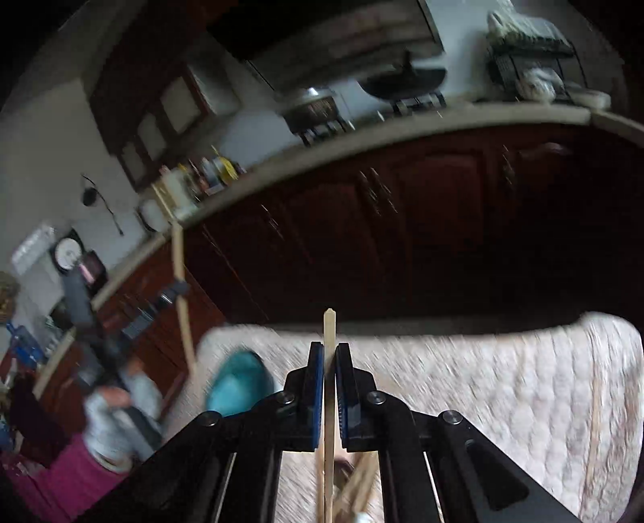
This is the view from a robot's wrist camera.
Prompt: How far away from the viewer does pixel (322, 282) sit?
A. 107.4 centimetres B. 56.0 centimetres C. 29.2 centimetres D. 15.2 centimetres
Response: A. 107.4 centimetres

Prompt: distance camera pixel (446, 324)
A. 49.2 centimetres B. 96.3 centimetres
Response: B. 96.3 centimetres

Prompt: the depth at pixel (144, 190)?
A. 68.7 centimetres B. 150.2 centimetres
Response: B. 150.2 centimetres

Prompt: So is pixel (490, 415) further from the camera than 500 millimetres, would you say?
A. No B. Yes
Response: A. No

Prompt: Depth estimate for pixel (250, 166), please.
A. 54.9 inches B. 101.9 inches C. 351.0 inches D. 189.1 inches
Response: A. 54.9 inches

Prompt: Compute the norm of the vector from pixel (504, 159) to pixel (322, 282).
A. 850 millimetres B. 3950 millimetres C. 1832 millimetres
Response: A. 850 millimetres

